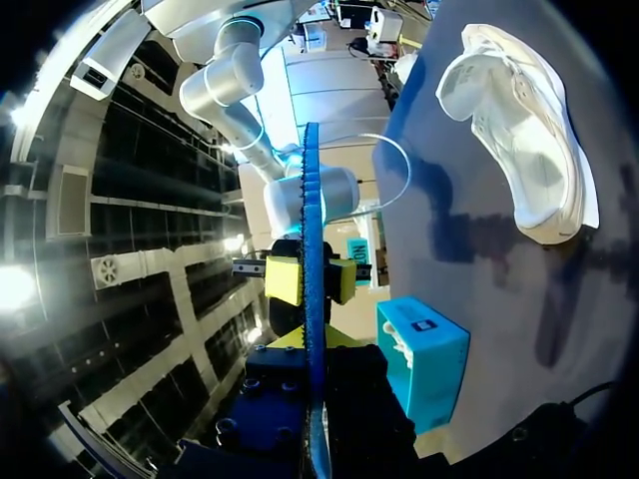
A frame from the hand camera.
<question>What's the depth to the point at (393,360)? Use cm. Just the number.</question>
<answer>68.3</answer>
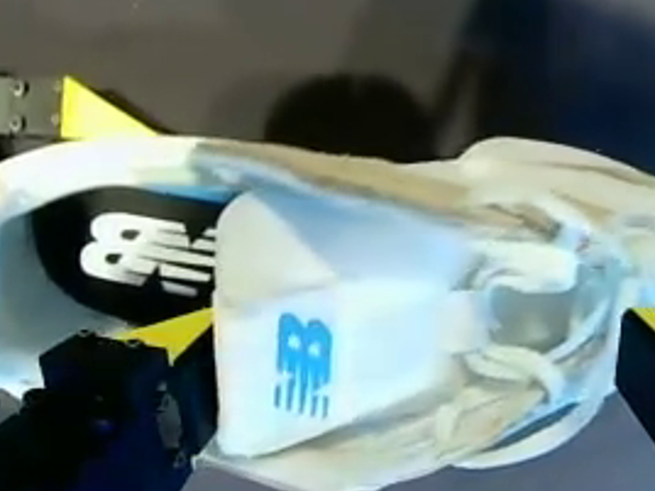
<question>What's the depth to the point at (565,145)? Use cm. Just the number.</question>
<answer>20.9</answer>
